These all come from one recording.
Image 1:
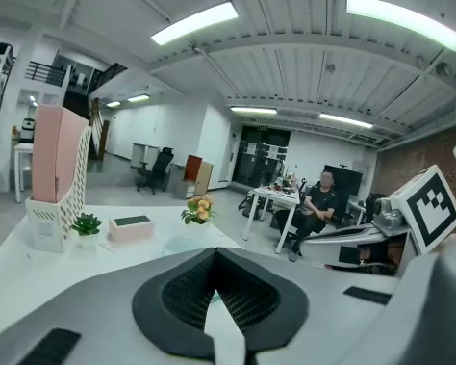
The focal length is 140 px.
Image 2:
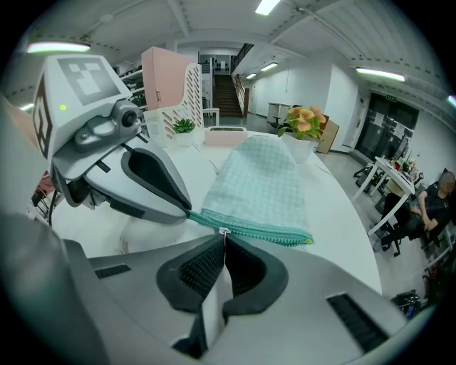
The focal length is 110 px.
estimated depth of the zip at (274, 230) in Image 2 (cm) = 10
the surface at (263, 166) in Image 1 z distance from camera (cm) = 484
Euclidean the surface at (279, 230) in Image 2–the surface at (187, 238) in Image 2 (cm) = 10
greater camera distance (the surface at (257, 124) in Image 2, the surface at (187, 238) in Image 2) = surface at (257, 124) in Image 2
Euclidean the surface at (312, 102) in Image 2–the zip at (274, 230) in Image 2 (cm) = 359
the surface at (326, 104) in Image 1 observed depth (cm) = 284
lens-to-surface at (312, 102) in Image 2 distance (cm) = 200
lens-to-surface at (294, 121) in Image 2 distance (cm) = 20
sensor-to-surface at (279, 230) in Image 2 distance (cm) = 10
